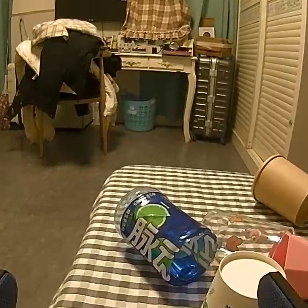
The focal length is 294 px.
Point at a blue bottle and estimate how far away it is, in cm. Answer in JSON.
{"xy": [164, 232], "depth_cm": 27.9}
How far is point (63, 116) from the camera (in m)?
2.42
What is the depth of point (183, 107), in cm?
259.9
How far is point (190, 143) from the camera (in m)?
2.42
